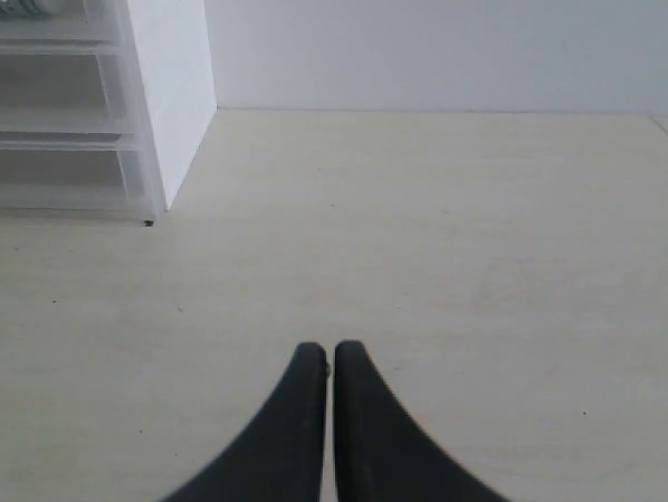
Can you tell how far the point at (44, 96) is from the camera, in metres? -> The camera is 0.418 metres from the point at (44, 96).
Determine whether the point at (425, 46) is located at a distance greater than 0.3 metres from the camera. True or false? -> True.
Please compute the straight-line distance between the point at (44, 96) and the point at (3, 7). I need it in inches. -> It comes to 2.5 inches.
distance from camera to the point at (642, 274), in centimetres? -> It's roughly 39.7 centimetres from the lens.
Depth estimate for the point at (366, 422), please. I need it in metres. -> Somewhere near 0.084 metres.
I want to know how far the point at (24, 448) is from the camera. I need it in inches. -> Estimated at 11.3 inches.
